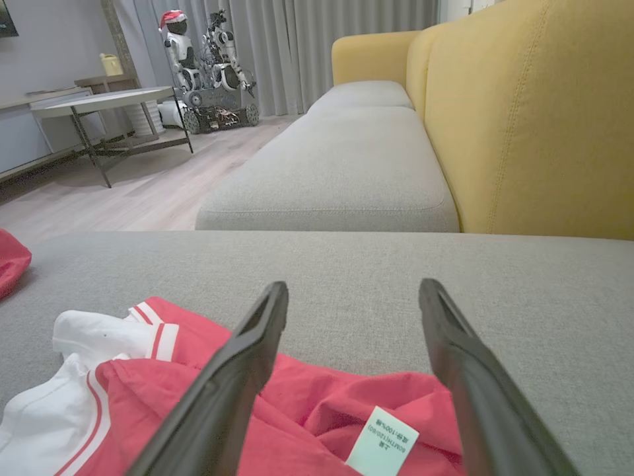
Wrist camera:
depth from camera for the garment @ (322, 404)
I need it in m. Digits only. 0.18
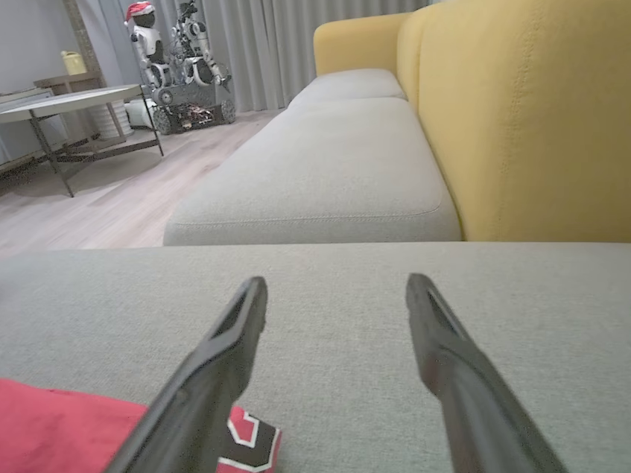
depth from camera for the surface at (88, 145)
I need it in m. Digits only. 3.09
